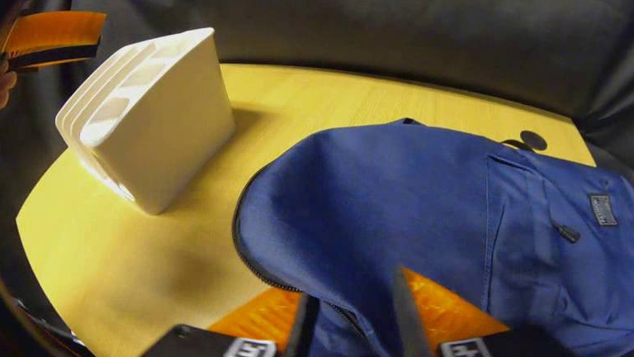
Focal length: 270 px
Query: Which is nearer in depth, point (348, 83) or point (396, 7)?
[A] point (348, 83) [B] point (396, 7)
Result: B
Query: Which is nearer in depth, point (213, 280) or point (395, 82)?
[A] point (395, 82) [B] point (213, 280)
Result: B
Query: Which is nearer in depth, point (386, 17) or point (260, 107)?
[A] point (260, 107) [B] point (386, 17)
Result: B
